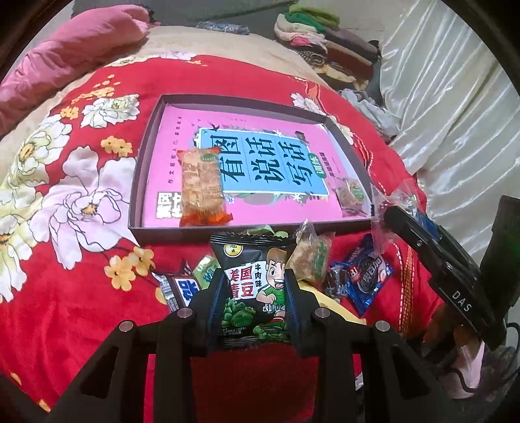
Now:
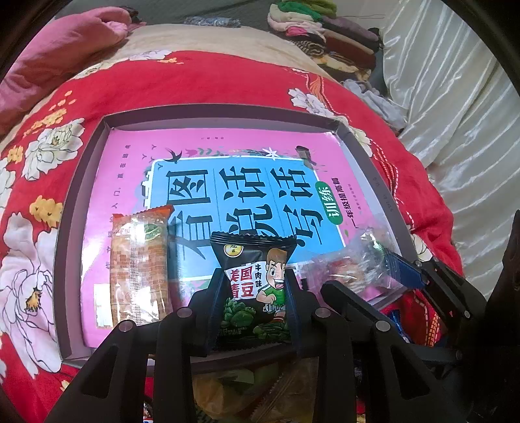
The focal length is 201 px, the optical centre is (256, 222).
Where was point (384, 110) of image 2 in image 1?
[378, 118]
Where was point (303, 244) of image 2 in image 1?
[299, 183]
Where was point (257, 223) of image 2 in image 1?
[270, 168]
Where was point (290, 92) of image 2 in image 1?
[292, 95]
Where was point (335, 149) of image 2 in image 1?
[323, 135]
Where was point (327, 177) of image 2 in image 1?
[316, 151]
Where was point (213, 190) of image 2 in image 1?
[241, 148]
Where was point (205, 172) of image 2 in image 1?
[236, 138]
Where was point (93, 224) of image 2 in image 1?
[158, 157]
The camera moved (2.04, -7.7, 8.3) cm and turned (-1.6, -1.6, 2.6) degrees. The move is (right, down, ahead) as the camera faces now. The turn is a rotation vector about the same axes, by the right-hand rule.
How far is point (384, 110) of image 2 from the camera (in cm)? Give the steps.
Match in image 1: (378, 118)
Lens distortion: too large to triangulate
Estimated depth: about 97.2 cm
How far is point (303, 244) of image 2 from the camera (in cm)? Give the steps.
Match in image 1: (299, 183)
Lens distortion: small
With the camera's turn undone = (299, 183) rotated by (1.6, 1.6, -2.6) degrees = (303, 175)
Disparity in y = 175 - 244 = -69 px
Pixels from centre = 175 - 222 = -47 px
Depth = (focal length * move down - pixels from centre * move ahead) / disparity = (201 * (-7.7) - (-47) * 8.3) / (-69) = (-1547.7 - (-390.1)) / (-69) = -1157.6 / (-69) = 16.8 cm
